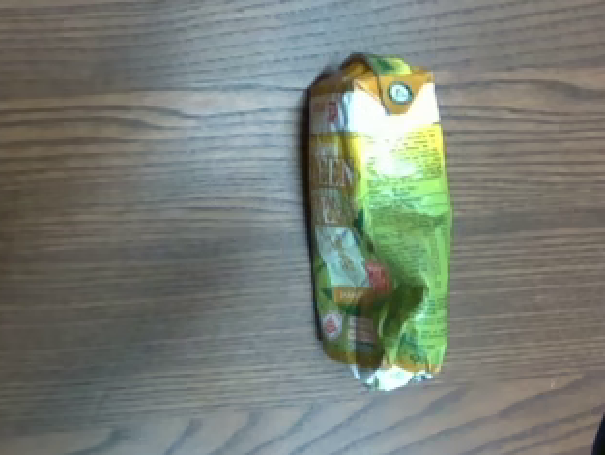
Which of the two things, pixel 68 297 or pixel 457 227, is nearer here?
pixel 68 297

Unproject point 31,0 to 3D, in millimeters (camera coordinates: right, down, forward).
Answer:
(-120, -101, 268)

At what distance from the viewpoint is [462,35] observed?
312 mm

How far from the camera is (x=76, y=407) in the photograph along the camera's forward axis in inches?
11.73

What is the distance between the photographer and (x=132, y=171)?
28.8 cm

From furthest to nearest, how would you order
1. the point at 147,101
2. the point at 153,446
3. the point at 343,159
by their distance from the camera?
the point at 153,446, the point at 147,101, the point at 343,159

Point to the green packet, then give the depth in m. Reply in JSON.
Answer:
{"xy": [377, 225], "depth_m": 0.263}

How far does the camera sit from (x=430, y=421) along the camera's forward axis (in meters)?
0.338

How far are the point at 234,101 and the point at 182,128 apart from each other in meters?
0.028

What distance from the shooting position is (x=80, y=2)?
0.894 ft

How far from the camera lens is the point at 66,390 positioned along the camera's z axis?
296mm

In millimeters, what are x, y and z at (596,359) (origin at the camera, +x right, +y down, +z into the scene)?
(158, 71, 353)

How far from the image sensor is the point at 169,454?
311mm

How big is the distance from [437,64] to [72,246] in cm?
19.6

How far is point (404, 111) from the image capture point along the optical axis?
25.8 cm

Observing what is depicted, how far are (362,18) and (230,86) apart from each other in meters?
0.071

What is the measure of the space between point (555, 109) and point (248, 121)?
157 millimetres

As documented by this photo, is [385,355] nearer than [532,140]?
Yes
